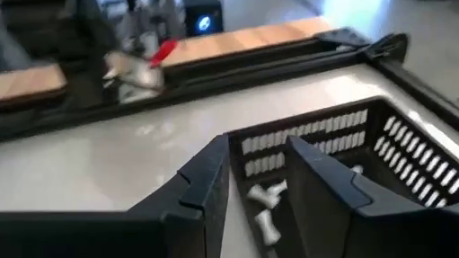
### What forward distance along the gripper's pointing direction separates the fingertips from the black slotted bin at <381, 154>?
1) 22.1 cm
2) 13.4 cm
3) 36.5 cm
2

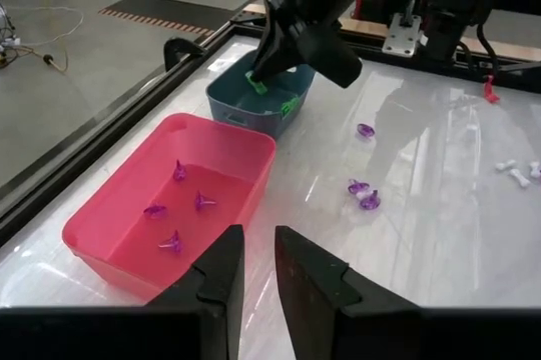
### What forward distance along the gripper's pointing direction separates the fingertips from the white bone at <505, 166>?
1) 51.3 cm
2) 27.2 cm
2

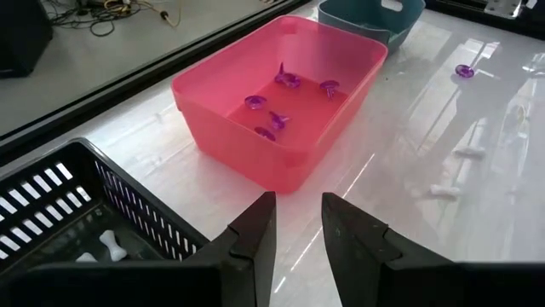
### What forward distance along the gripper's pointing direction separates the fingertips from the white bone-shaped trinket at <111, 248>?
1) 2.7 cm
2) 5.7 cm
2

